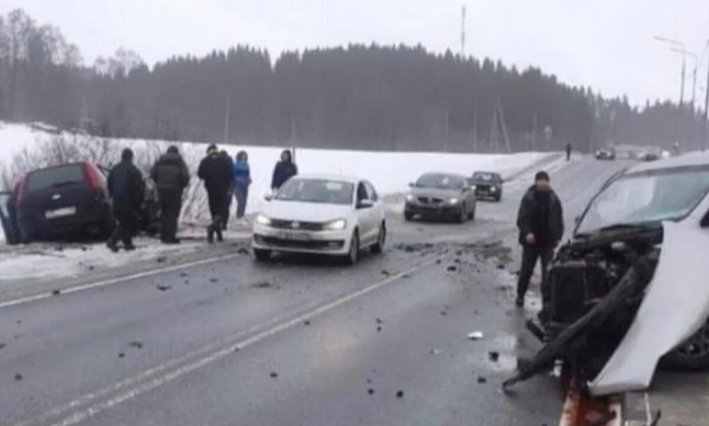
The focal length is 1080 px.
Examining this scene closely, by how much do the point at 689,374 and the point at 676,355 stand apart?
0.20m

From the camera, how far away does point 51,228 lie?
2045cm

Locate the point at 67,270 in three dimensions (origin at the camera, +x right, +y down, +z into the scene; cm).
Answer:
(-442, 89, 1658)

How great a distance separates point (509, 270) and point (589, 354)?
10204 mm

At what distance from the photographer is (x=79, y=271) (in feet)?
54.0

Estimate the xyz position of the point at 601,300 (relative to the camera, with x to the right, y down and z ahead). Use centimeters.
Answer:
(203, 72, 889)

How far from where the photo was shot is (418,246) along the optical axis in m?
23.3

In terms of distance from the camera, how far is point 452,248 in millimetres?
23406

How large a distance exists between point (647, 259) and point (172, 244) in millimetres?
13362

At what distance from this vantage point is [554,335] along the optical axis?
9344mm

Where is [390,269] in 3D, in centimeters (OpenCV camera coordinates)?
(61, 96, 1830)

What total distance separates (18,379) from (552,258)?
7.71 metres

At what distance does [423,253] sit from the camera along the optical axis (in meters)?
21.7

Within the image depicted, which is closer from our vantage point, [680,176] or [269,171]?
[680,176]

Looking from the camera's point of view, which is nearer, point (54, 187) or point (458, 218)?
point (54, 187)

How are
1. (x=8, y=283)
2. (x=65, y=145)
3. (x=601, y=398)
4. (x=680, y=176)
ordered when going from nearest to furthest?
(x=601, y=398) → (x=680, y=176) → (x=8, y=283) → (x=65, y=145)

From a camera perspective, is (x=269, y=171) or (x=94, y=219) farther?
(x=269, y=171)

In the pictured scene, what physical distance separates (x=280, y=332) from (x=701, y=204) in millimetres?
4413

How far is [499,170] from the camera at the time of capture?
76625mm

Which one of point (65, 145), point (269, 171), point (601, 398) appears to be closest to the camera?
point (601, 398)

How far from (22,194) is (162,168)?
9.00ft

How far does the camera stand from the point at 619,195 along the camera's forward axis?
35.9ft

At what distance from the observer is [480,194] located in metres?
49.7
